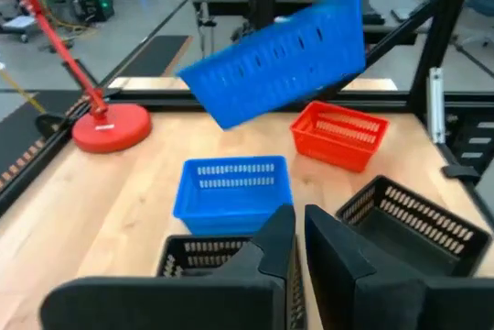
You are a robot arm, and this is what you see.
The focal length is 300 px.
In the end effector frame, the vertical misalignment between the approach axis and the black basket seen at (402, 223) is 163 mm down.
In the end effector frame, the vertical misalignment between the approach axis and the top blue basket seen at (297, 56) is 58 mm up.
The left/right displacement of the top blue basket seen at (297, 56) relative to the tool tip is 10 mm right.
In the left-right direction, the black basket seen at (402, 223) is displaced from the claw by 178 mm right.
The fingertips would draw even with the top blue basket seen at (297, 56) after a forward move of 139 mm.
